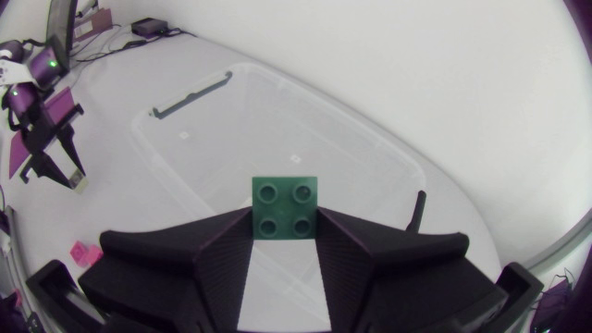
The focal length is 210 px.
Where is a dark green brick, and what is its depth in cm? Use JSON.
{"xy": [285, 210], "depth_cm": 9.8}
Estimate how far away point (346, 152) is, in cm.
25.5
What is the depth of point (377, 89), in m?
0.50
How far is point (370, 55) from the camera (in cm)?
45.6
